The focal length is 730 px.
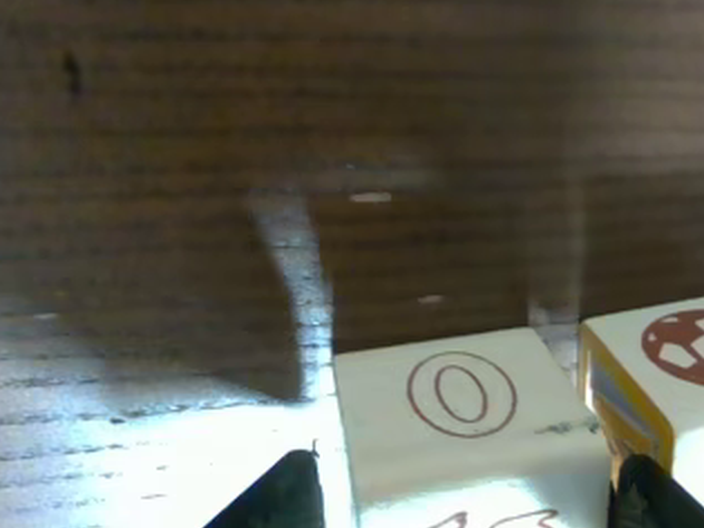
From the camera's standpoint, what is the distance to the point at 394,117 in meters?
0.095

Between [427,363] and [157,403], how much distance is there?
38 millimetres

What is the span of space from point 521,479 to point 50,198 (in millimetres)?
66

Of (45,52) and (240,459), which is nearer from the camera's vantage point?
(45,52)

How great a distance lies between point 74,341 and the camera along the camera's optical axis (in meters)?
0.102

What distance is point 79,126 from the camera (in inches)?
3.60

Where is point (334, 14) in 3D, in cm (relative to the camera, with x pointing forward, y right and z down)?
(8.9, -0.2, -3.0)

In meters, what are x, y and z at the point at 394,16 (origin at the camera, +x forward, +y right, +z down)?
(0.090, 0.005, -0.031)

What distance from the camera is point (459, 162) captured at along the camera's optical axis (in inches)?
3.85

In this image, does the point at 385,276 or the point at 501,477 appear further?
the point at 385,276

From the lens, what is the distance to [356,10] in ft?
0.292

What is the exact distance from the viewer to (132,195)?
95 millimetres

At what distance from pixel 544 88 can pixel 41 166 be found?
0.064m

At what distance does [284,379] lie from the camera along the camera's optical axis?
0.108 m

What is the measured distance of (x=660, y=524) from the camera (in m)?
0.071

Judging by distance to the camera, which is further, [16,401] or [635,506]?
[16,401]

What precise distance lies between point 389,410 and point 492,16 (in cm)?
5.2

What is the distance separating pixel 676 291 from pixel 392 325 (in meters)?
0.046

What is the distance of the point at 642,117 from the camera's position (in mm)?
98

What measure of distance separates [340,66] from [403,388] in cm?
4.2

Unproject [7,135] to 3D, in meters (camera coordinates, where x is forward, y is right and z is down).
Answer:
(0.091, -0.040, -0.015)
